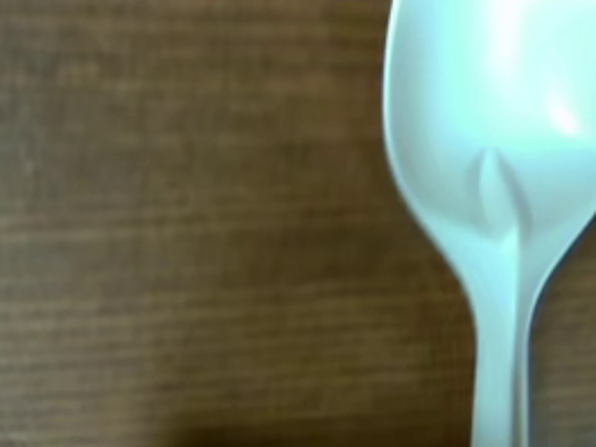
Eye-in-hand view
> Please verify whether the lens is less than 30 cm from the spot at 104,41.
Yes
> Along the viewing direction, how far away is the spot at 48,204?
11.0 cm
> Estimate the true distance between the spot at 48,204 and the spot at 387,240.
5.1 cm
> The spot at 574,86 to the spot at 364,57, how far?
3.1 cm
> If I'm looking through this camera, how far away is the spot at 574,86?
10.2 cm
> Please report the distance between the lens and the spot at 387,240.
11.2 cm
